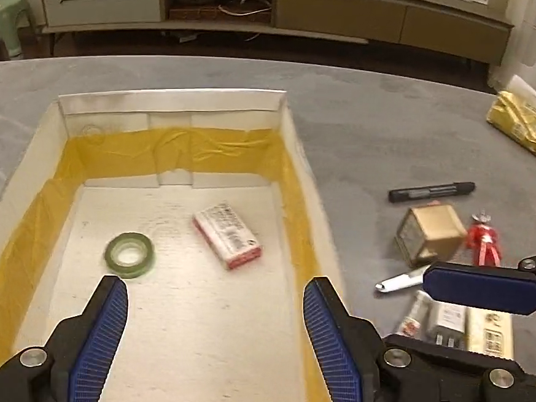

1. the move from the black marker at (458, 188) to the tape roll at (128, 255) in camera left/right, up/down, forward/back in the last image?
Left: 38.7 centimeters, down: 6.2 centimeters and back: 5.3 centimeters.
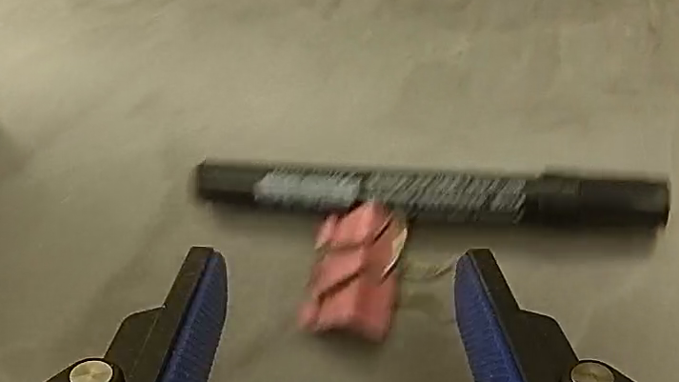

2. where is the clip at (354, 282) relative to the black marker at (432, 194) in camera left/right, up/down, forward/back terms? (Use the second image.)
Left: 2.0 centimeters, down: 2.1 centimeters and back: 0.7 centimeters.
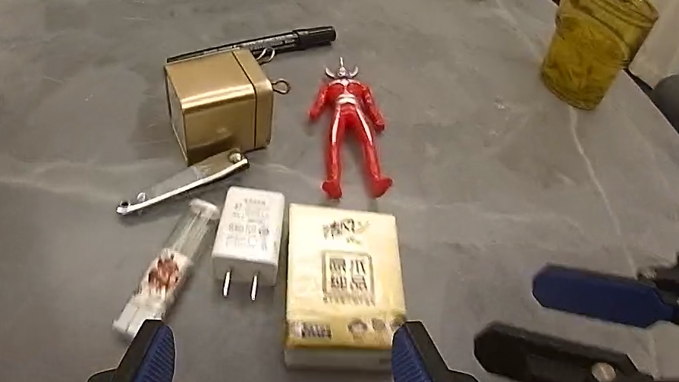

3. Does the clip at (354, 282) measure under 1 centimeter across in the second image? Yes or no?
No.
